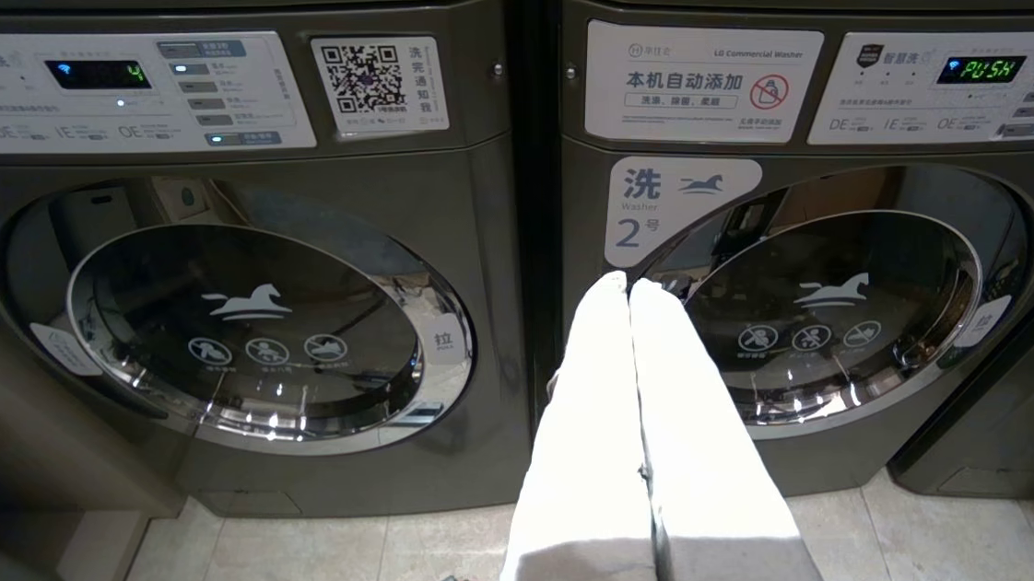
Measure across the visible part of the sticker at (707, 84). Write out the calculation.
Actual span ≈ 19.1 cm
Endpoints: (585, 78), (806, 89)
Span in the image = sqrt((806 - 585)^2 + (89 - 78)^2) = 221 px
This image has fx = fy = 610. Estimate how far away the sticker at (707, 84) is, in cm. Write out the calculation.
Depth = focal length * actual span / span in the image = 610 * 19.1 / 221 = 52.7 cm
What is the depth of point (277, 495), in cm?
111.5
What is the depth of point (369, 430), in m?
0.935
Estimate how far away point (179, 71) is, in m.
0.479
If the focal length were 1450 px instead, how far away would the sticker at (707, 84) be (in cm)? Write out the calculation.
Depth = focal length * actual span / span in the image = 1450 * 19.1 / 221 = 125.3 cm
